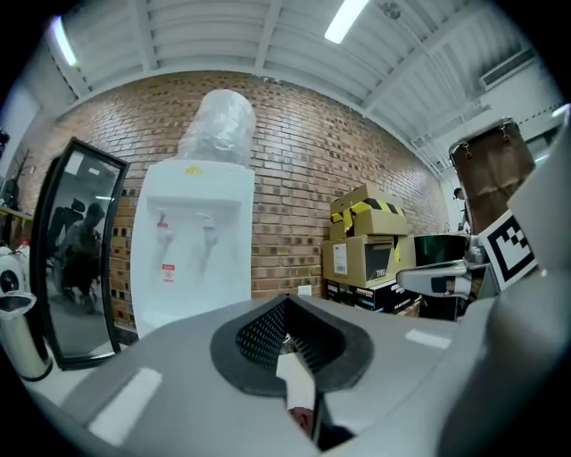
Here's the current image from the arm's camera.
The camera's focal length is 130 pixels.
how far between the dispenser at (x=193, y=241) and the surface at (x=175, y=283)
11.2 centimetres
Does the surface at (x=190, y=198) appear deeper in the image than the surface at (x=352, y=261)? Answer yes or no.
No
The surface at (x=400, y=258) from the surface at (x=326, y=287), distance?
46.7 centimetres
